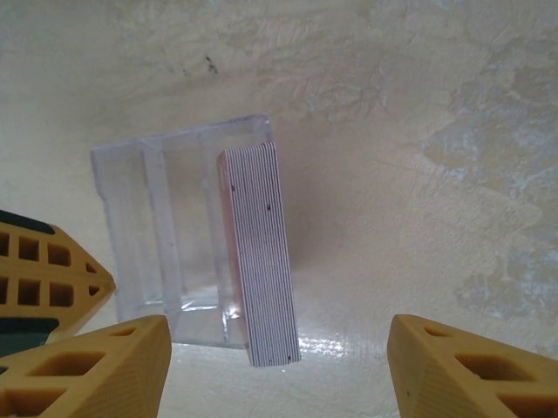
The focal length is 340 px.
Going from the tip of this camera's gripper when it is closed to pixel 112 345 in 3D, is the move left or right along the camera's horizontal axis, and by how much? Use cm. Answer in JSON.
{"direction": "left", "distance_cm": 3.6}

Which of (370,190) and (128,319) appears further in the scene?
(128,319)

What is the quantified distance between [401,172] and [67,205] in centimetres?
21.9

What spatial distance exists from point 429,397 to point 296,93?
0.165 meters

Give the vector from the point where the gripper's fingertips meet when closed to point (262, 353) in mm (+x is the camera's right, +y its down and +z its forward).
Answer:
(-6, 23, 38)

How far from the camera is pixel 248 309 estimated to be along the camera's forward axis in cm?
13.0

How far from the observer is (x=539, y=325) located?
0.607 ft

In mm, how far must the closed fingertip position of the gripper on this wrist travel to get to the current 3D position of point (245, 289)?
38

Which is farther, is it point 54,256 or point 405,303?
point 405,303

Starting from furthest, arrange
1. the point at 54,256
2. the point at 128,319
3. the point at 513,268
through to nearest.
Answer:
1. the point at 128,319
2. the point at 513,268
3. the point at 54,256

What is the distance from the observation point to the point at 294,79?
0.641 ft

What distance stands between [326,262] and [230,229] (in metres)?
0.089

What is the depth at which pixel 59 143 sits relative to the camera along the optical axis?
23.1 cm

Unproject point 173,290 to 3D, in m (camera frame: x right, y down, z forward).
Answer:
(-0.069, 0.055, 0.227)

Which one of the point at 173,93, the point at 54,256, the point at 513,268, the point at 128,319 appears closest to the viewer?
the point at 54,256

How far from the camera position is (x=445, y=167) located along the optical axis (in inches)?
7.29

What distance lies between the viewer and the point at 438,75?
0.592 ft

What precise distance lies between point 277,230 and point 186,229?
110 millimetres

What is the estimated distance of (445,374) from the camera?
0.211ft

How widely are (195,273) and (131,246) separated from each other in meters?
0.049

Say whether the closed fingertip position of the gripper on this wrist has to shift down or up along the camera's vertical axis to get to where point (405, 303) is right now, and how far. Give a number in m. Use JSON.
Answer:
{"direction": "down", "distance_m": 0.022}

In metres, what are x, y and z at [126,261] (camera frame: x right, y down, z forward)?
(-0.101, 0.037, 0.231)

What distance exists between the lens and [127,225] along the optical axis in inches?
8.97

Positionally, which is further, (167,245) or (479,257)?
(167,245)

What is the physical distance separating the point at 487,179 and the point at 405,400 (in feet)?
0.464

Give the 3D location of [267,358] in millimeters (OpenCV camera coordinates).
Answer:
(-4, 59, 132)

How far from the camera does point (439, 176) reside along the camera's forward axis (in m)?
0.186
